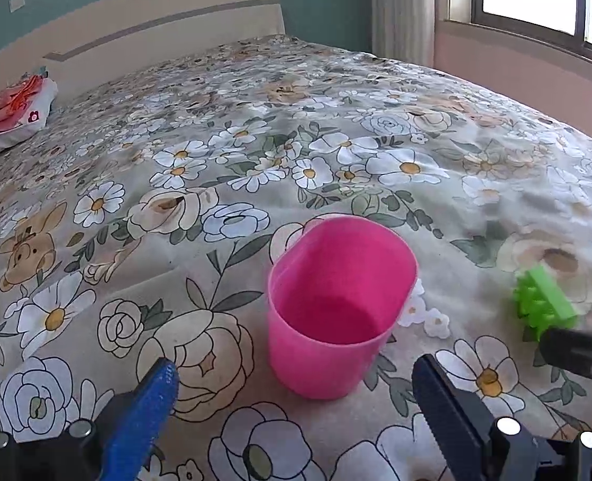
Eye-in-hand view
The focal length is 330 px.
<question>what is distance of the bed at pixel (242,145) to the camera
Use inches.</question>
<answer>That's 14.7 inches.</answer>
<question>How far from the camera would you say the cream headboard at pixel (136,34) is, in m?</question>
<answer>Estimated at 1.188 metres.</answer>
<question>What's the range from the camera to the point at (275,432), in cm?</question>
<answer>Somewhere near 12.3 centimetres.</answer>
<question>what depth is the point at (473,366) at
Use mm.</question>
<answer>Close to 137 millimetres.</answer>
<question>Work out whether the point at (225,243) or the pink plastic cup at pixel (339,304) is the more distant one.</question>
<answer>The point at (225,243) is the more distant one.</answer>
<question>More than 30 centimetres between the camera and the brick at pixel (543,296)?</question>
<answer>Nope.</answer>
